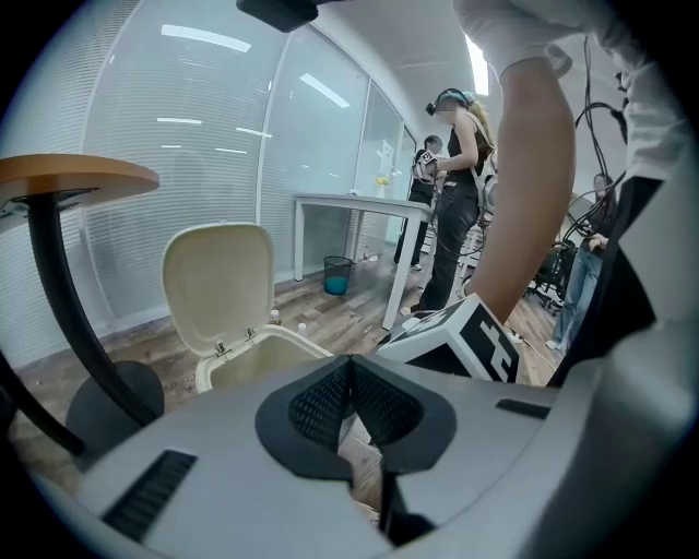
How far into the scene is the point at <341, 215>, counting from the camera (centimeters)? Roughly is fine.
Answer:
From the lens, the point at <341, 215> is about 166 cm away.
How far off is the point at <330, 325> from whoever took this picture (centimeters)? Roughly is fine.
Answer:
The camera sees the point at <330, 325> at a depth of 92 cm.
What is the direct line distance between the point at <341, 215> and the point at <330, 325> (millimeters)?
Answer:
The segment joining the point at <341, 215> and the point at <330, 325> has a length of 1187 mm.
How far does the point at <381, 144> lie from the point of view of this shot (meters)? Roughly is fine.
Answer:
The camera is separated from the point at <381, 144> by 1.77 m.
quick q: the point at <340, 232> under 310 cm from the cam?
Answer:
yep
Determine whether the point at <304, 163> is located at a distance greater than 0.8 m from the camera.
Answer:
yep
